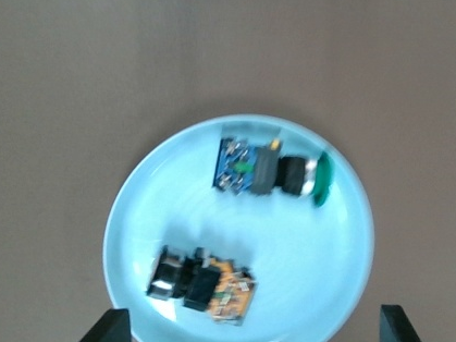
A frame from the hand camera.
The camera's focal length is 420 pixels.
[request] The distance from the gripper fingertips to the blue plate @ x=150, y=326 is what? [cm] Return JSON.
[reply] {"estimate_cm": 16.2}
